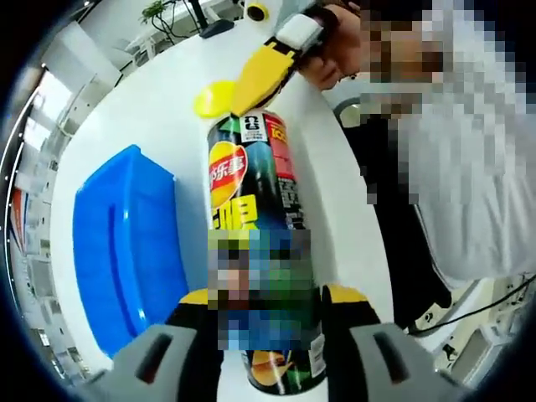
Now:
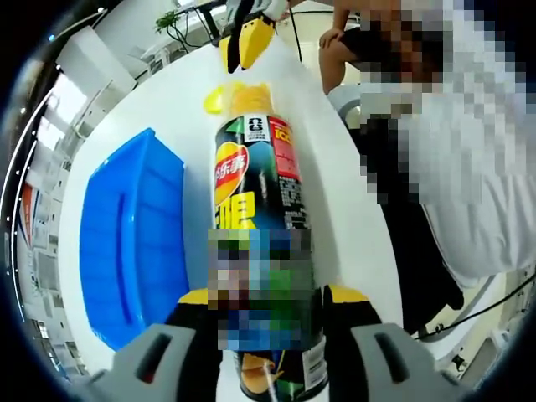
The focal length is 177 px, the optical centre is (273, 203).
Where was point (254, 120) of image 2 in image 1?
moved
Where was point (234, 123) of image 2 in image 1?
moved
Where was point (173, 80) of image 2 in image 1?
[161, 75]
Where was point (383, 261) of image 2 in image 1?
[377, 259]
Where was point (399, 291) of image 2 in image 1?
[391, 286]
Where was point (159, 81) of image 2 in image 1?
[146, 76]
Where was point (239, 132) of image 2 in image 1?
moved
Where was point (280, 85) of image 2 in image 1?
hidden
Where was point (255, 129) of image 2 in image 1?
moved
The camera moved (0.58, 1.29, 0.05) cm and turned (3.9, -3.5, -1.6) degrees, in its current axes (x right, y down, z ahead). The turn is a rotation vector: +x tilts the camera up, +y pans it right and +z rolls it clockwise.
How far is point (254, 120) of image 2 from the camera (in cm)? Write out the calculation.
In image 1: it moved, so can't triangulate
Depth by eye ≈ 11.3 cm
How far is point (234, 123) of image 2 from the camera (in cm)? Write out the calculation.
In image 1: it moved, so can't triangulate
Depth by eye ≈ 11.5 cm
